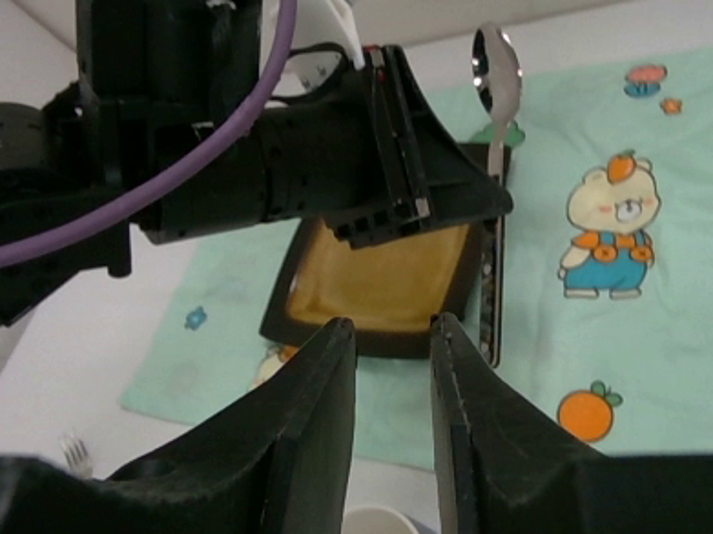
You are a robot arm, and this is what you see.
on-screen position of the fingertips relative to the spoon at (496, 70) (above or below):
below
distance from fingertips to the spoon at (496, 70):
0.320 m
